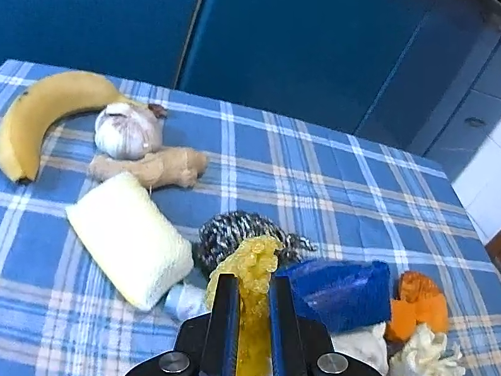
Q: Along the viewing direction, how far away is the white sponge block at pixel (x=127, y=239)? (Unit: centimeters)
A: 22.1 cm
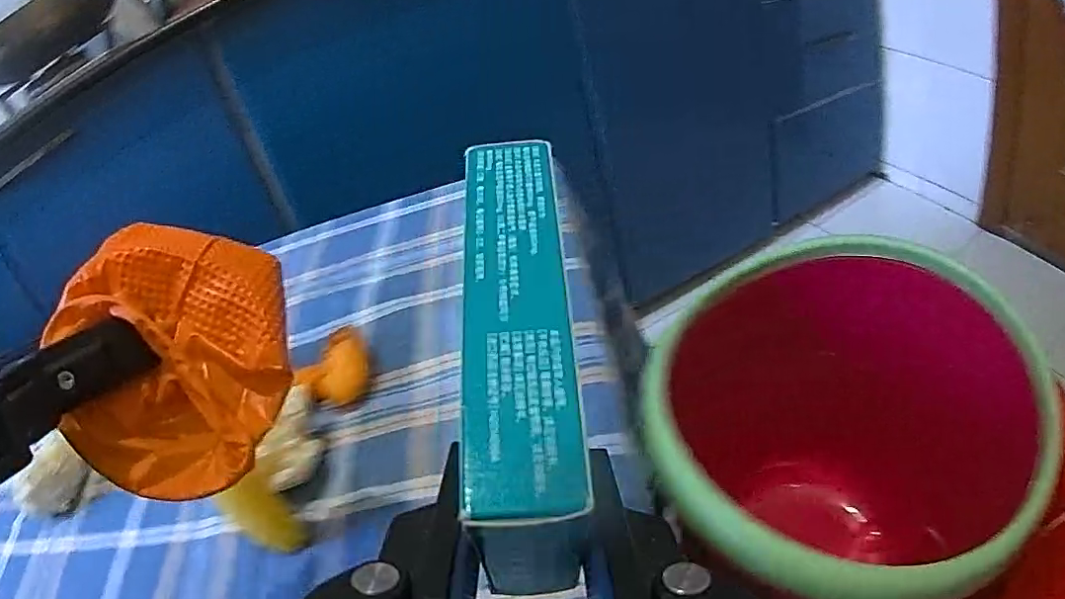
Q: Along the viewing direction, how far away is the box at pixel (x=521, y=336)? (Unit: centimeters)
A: 10.1 cm
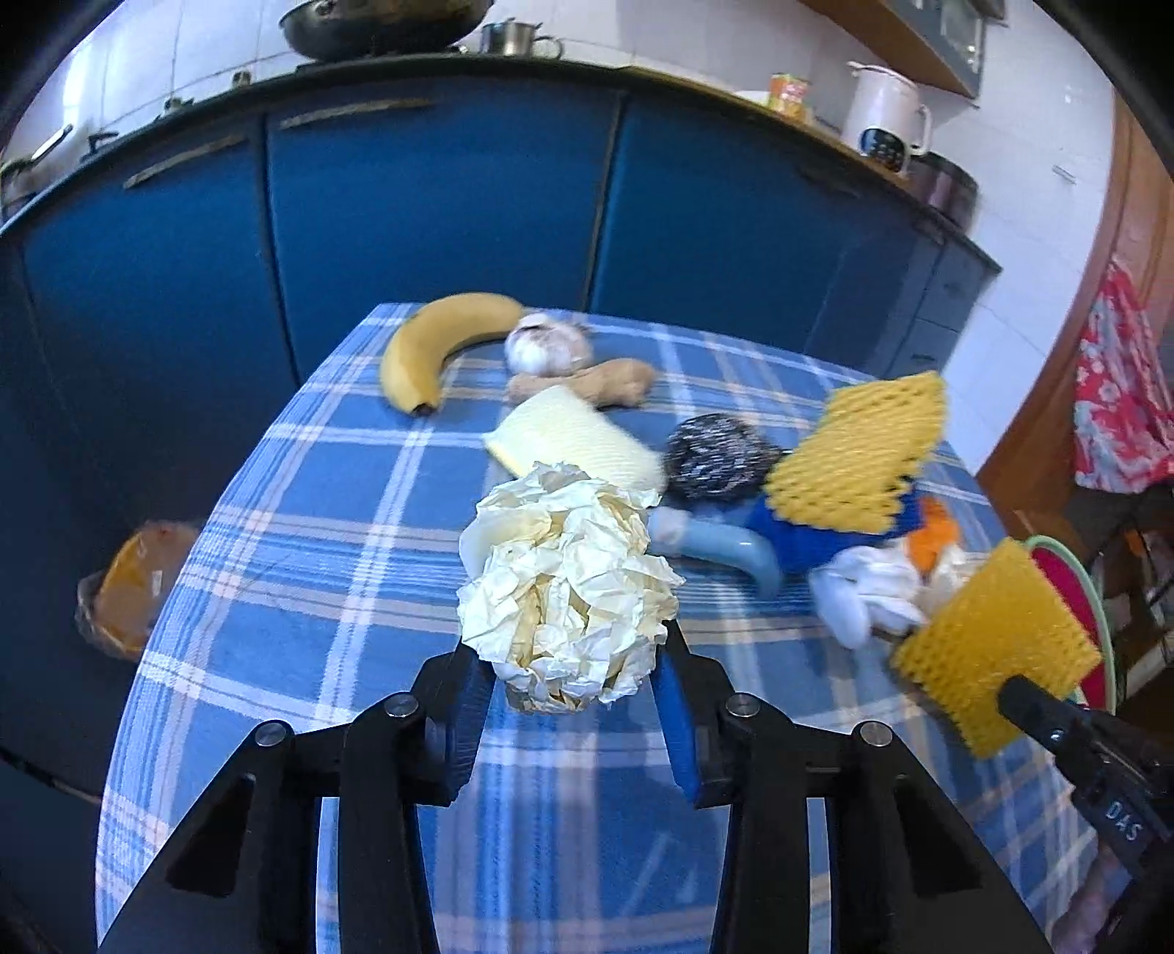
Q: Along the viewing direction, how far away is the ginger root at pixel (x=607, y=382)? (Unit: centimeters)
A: 25.8 cm
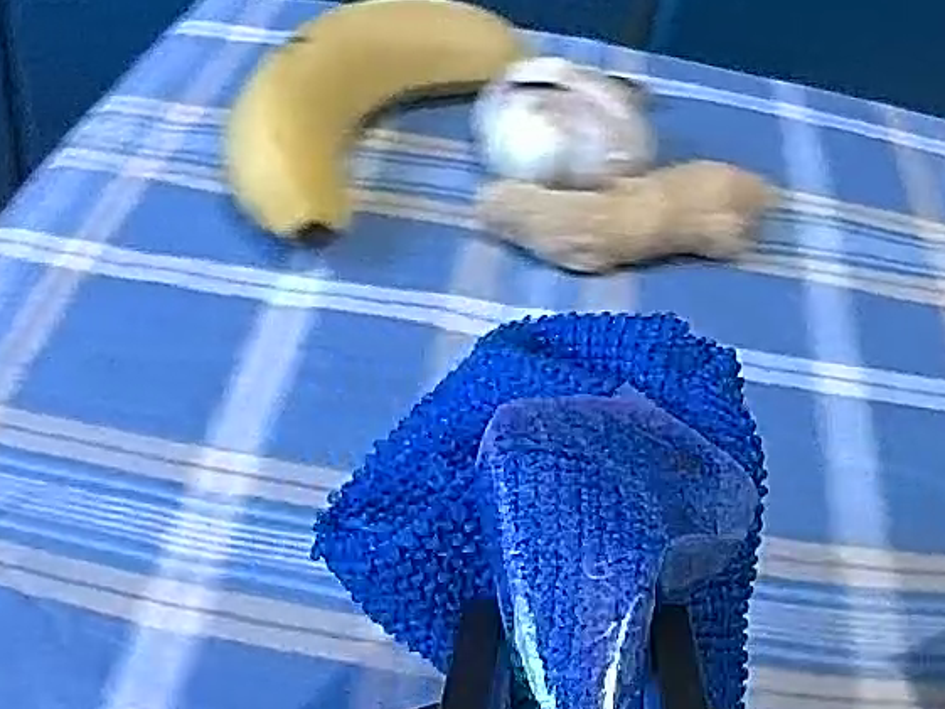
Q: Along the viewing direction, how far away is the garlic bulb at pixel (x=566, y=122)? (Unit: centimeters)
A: 31.4 cm
